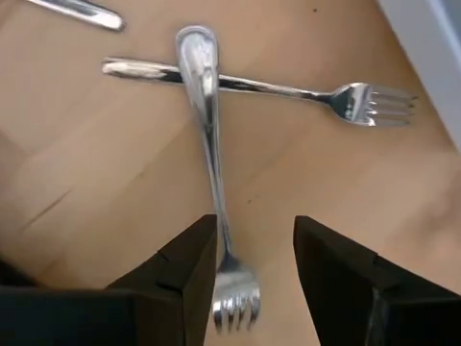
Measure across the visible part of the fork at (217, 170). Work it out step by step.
Physical size ≈ 18.3 cm
Opposite edges: (198, 26), (239, 328)
Size in pixels = √((239 − 198)² + (328 − 26)²) = 305 px
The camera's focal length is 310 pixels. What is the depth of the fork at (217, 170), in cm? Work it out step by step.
Distance = focal length × physical size / size in pixels = 310 × 18.3 / 305 = 18.6 cm
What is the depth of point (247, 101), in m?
0.167
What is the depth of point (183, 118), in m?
0.167
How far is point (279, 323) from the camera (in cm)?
21.1
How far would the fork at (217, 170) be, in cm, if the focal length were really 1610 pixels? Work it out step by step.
Distance = focal length × physical size / size in pixels = 1610 × 18.3 / 305 = 96.6 cm
